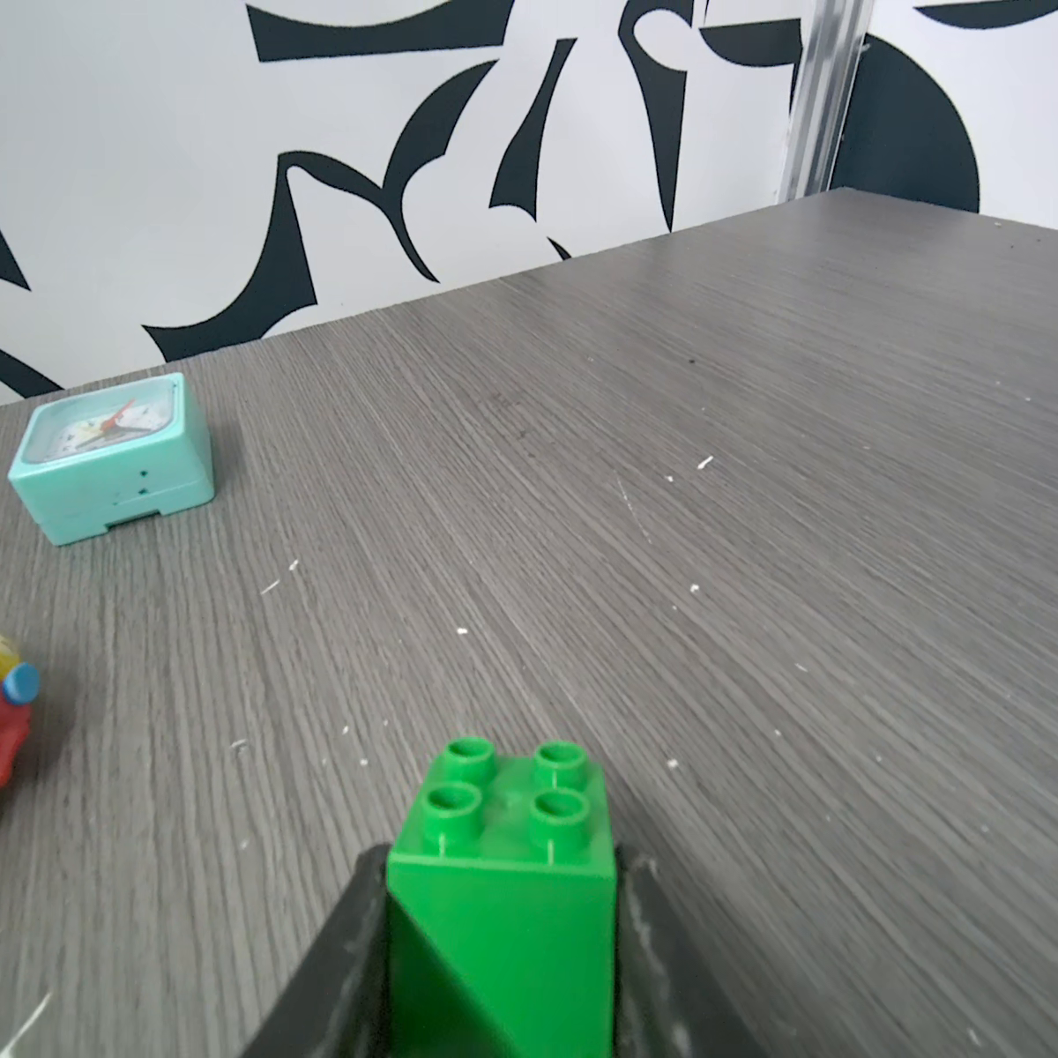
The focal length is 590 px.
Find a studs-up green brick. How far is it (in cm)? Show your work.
Pixel: (499, 875)
Edge pixels: (391, 897), (614, 897)
Apparent size = 614 - 391 = 223 px
Physical size ≈ 3.0 cm
Depth = focal length × physical size / apparent size = 590 × 3.0 / 223 = 7.9 cm
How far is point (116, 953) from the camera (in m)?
0.12
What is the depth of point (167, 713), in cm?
16.3
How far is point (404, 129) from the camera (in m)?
0.42
